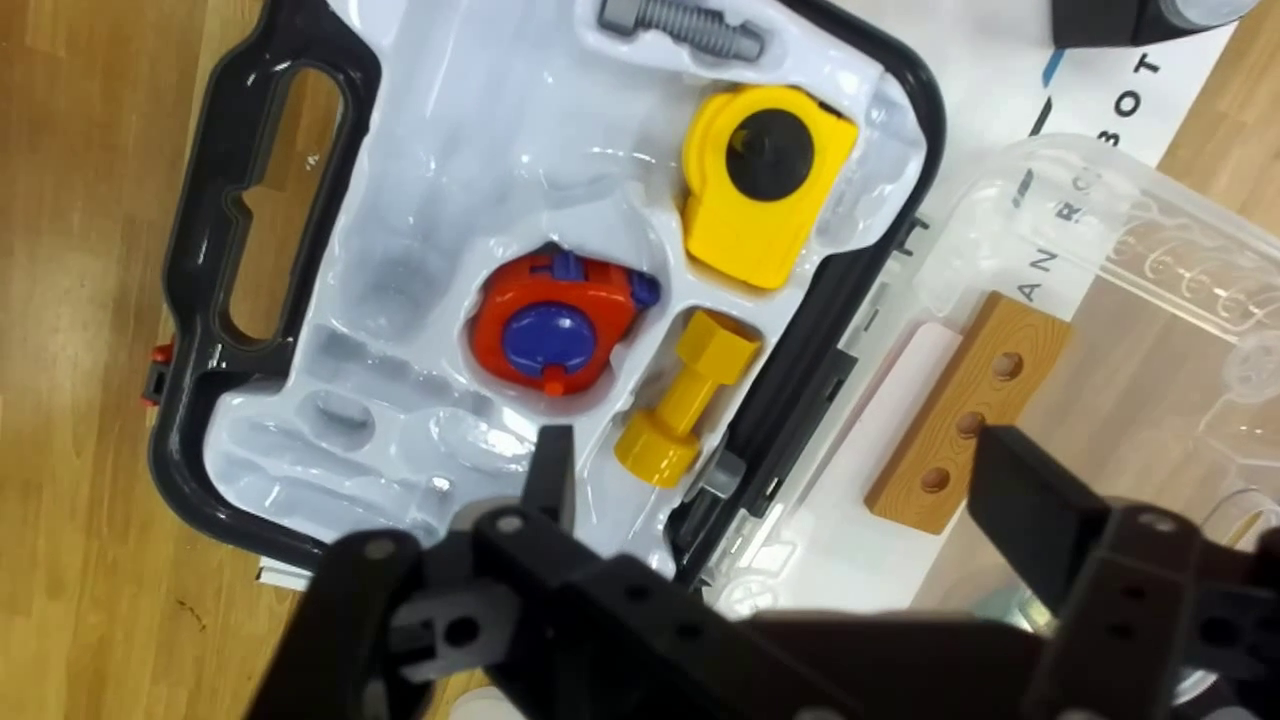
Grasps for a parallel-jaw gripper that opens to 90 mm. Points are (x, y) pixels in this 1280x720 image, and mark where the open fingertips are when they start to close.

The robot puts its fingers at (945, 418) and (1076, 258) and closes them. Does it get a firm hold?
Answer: No

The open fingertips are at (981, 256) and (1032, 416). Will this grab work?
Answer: Yes

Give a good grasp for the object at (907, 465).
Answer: [[897, 386], [1059, 380]]

